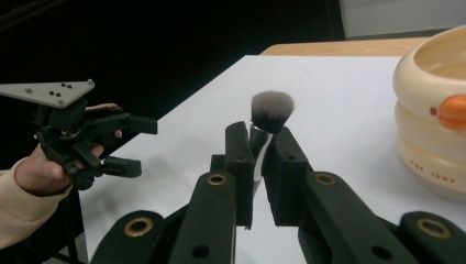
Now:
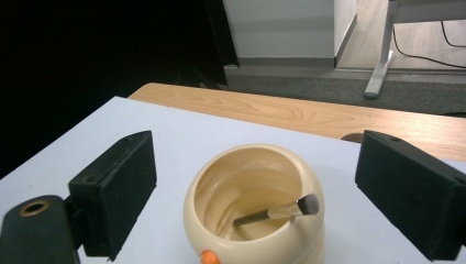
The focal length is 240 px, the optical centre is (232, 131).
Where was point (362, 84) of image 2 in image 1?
out of view
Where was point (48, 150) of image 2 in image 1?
[198, 94]
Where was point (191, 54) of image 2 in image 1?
[298, 32]
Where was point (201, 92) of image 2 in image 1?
[335, 45]
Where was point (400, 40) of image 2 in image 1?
out of view
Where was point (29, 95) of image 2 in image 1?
[165, 67]
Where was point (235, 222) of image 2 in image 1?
hidden
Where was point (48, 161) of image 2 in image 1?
[200, 101]
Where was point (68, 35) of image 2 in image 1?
[195, 17]
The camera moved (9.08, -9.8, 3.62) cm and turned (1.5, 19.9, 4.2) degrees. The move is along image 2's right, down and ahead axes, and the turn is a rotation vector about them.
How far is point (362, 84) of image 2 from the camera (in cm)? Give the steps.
Same point in image 1: out of view, so can't triangulate
Depth by eye ≈ 139.8 cm
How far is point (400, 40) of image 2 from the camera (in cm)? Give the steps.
Same point in image 1: out of view, so can't triangulate
Depth by eye ≈ 161.1 cm
